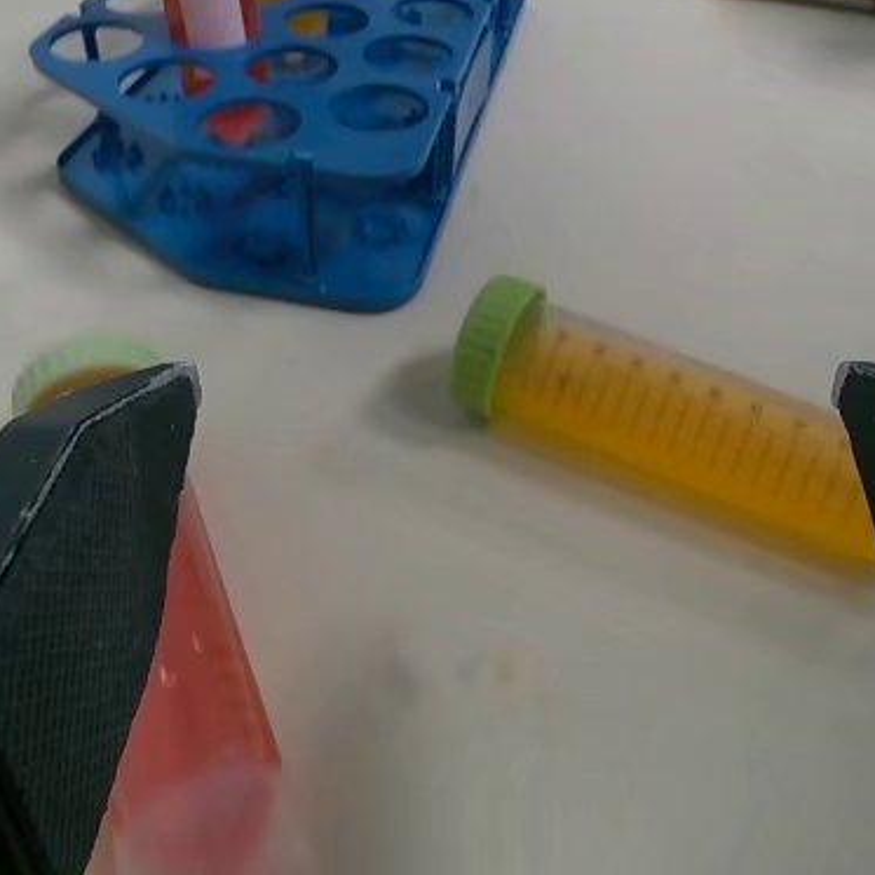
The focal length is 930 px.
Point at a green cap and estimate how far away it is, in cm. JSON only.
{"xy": [503, 306], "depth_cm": 21.5}
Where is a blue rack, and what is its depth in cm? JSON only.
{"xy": [287, 165], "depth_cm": 23.7}
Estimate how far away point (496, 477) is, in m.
0.21
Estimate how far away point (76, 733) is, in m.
0.07
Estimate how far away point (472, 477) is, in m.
0.21
